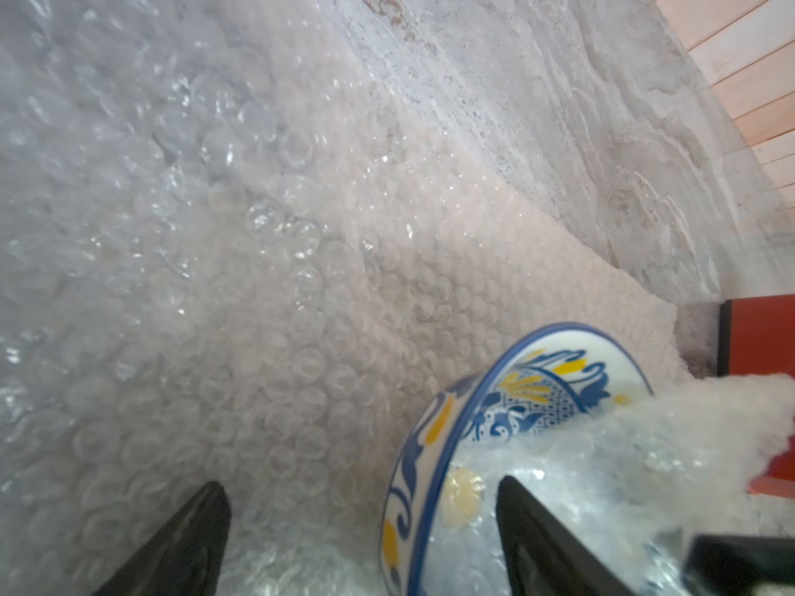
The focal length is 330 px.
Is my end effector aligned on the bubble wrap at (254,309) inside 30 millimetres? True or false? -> false
